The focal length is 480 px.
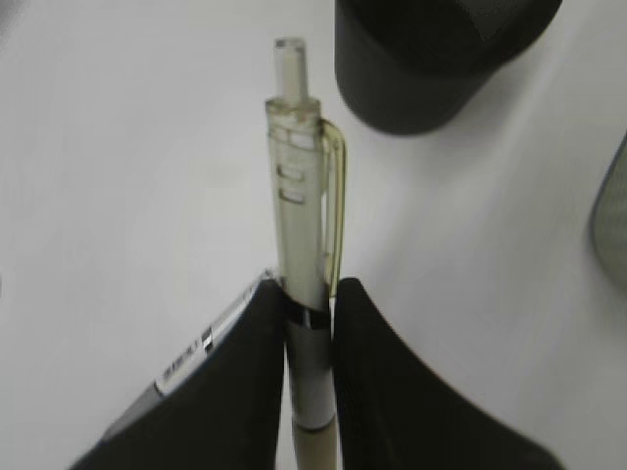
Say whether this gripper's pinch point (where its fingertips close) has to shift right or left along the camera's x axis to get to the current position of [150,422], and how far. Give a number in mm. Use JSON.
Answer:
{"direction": "left", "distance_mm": 21}

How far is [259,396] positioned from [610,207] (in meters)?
0.229

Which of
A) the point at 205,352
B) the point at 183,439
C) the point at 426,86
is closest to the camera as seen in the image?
the point at 183,439

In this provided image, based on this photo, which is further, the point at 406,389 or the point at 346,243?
the point at 346,243

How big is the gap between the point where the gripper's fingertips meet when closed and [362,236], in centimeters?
14.5

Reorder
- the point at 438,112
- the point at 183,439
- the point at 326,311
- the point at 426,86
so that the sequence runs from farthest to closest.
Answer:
1. the point at 438,112
2. the point at 426,86
3. the point at 326,311
4. the point at 183,439

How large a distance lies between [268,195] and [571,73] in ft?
0.574

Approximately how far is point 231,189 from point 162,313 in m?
0.079

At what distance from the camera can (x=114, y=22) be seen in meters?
0.269

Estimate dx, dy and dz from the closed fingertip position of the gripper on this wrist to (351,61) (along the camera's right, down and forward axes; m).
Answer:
(0.017, -0.093, 0.089)

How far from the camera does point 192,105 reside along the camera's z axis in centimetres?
26.7

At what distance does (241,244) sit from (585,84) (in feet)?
0.669

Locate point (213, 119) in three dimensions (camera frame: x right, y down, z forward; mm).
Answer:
(-57, -54, 267)

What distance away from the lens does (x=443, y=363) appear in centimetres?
25.9

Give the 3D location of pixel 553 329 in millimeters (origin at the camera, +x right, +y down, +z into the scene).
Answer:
(126, 60, 258)

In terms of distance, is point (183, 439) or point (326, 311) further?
point (326, 311)

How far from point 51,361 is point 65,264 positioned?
5.4 centimetres

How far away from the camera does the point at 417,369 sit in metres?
0.080

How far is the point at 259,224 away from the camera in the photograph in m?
0.265

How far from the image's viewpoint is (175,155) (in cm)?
26.8

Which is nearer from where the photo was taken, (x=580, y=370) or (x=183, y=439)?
(x=183, y=439)

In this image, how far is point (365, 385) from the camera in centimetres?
7.5

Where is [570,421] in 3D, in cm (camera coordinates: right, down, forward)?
(13.4, 10.8, 25.5)

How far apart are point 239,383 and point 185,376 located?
0.645 ft

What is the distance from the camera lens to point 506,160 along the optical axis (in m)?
0.261

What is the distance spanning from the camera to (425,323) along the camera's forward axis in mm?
260

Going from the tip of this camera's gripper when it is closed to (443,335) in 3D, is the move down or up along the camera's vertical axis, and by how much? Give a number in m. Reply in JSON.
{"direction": "down", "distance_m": 0.039}
